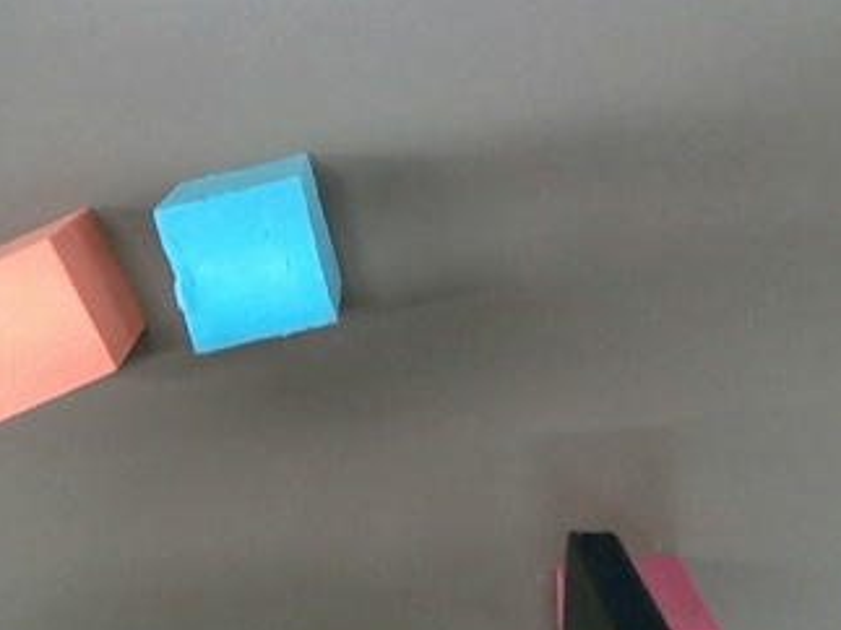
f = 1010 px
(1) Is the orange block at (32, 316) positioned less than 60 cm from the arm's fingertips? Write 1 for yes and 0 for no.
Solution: 1
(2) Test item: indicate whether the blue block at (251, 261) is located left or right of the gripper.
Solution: left
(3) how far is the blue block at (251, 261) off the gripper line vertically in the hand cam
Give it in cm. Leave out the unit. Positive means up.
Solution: 0.8
